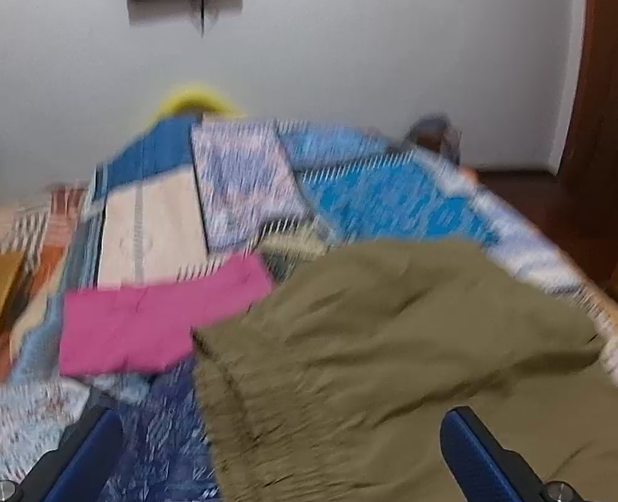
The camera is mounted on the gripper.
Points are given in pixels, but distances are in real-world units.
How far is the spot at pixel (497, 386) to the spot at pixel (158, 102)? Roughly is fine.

57 inches

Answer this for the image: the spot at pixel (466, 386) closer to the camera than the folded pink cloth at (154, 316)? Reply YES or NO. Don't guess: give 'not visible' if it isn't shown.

YES

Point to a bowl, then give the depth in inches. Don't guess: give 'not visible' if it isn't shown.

not visible

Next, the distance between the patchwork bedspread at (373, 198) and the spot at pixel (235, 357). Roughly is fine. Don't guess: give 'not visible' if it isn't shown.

15 inches

